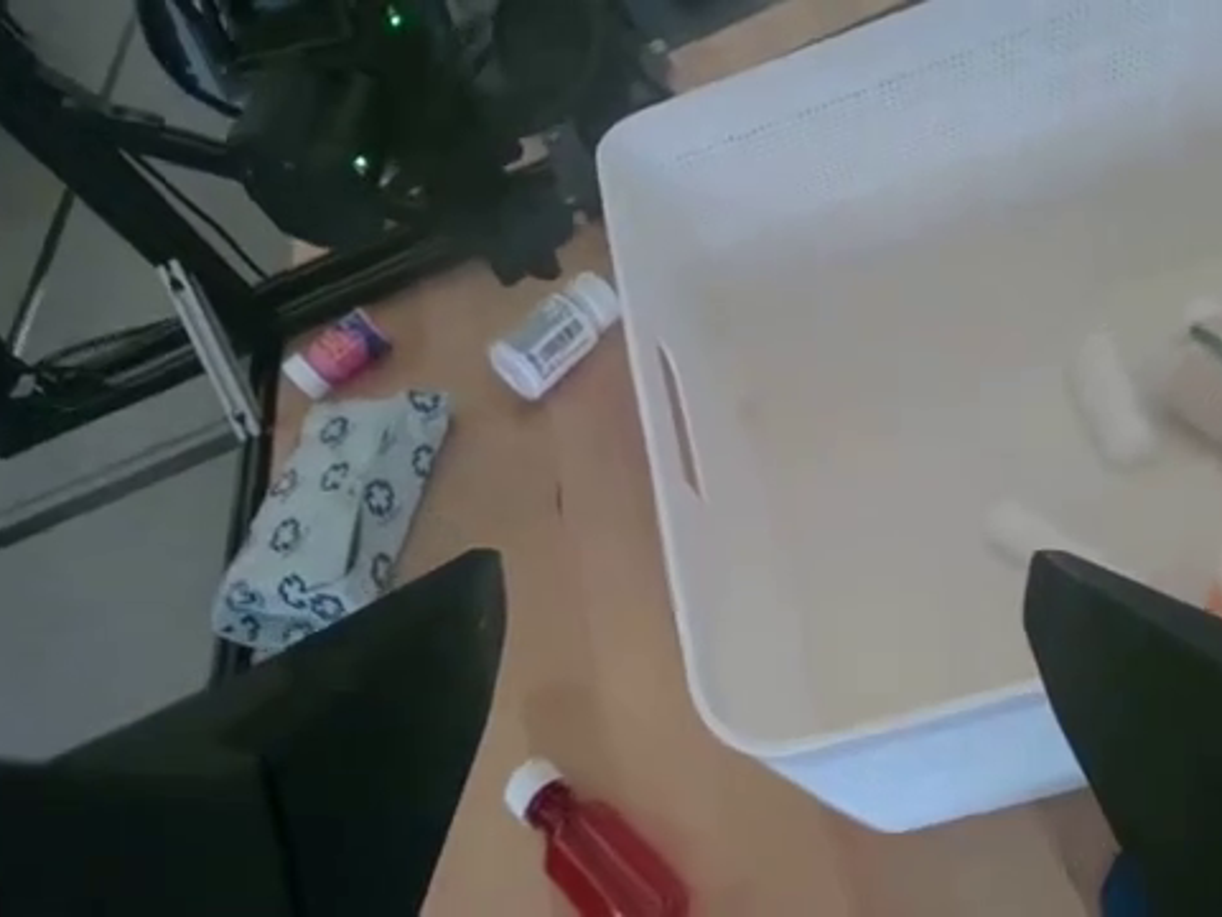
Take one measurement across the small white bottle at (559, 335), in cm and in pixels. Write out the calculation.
Real size ≈ 4.8 cm
Edges: (535, 309), (579, 358)
Apparent size = √((579 − 535)² + (358 − 309)²) = 66 px
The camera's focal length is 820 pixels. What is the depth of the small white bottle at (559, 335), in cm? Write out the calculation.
Depth = focal length × real size / apparent size = 820 × 4.8 / 66 = 59.6 cm
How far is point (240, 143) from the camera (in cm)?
36.0
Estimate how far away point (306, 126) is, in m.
0.368
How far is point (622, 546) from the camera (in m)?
0.511
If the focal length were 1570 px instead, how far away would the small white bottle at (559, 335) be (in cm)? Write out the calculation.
Depth = focal length × real size / apparent size = 1570 × 4.8 / 66 = 114.2 cm
